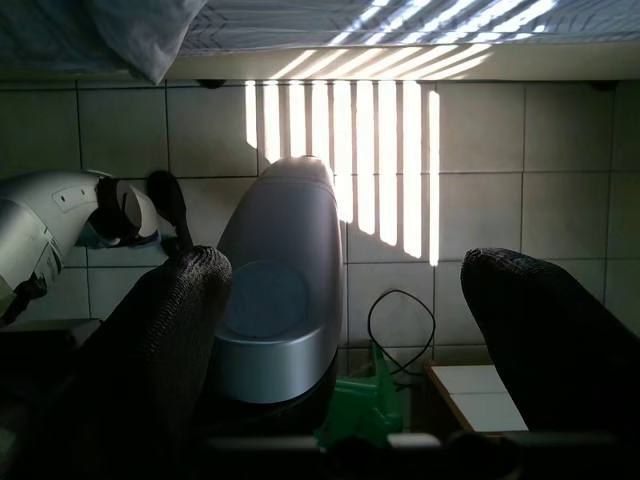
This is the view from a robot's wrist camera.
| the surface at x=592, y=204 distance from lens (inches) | 34.5 |
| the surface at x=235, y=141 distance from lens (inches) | 32.9 |
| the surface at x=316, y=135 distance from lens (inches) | 33.0 |
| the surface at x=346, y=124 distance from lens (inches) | 32.9 |
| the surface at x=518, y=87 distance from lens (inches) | 33.0 |
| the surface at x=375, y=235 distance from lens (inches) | 34.3 |
